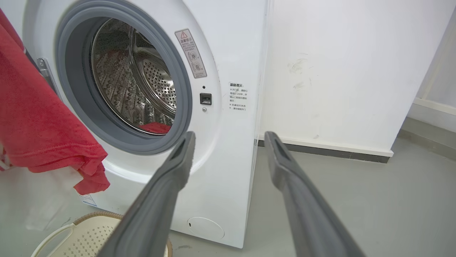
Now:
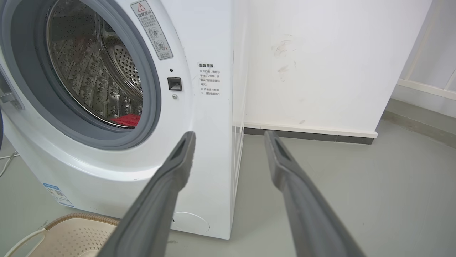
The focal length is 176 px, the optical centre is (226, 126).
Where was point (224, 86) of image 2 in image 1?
[251, 103]
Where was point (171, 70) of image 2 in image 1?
[203, 87]
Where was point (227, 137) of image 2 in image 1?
[249, 148]
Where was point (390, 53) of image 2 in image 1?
[406, 73]
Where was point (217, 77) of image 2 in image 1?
[245, 95]
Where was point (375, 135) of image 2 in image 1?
[391, 154]
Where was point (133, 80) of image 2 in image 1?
[157, 91]
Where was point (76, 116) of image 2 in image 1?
[110, 122]
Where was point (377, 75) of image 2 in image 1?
[392, 94]
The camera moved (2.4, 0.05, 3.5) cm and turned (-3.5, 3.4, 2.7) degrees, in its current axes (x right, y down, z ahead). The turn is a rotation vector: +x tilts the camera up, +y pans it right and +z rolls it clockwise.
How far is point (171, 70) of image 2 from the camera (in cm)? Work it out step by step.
In image 1: (203, 87)
Lens distortion: small
Without the rotation = (203, 87) rotated by (3.5, -3.4, -2.7) degrees = (190, 77)
Shift in x = 190 - 171 = 19 px
Pixels from centre = 190 - 226 = -36 px
Depth = (focal length × move right - pixels from centre × move ahead) / shift = (176 × 2.4 - (-36) × 3.5) / 19 = (422.4 - (-126)) / 19 = 548.4 / 19 = 28.9 cm
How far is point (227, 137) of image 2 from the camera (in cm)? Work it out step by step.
In image 1: (249, 148)
Lens distortion: small
Without the rotation = (249, 148) rotated by (3.5, -3.4, -2.7) degrees = (239, 136)
Shift in x = 239 - 227 = 12 px
Pixels from centre = 239 - 226 = 13 px
Depth = (focal length × move right - pixels from centre × move ahead) / shift = (176 × 2.4 - 13 × 3.5) / 12 = (422.4 - 45.5) / 12 = 376.9 / 12 = 31.4 cm
